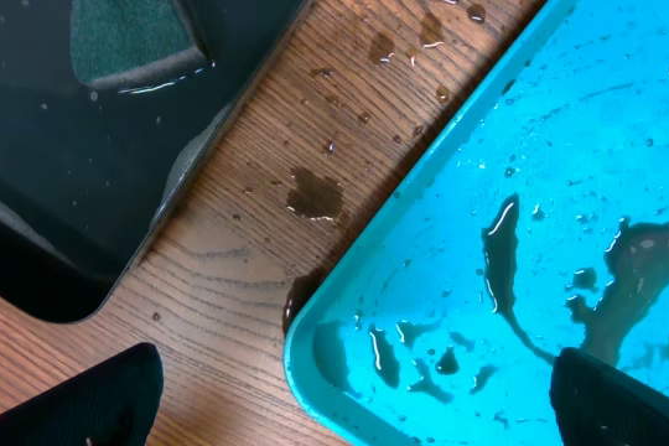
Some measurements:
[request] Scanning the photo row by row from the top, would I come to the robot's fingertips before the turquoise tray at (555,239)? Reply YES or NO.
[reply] NO
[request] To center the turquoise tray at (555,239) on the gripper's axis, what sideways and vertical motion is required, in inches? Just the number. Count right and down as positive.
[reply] (4.1, 1.1)
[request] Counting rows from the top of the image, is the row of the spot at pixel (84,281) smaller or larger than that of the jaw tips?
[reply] smaller
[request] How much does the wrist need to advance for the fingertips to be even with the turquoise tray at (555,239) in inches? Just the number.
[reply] 4.5
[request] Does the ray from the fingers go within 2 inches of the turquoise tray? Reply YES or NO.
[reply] NO
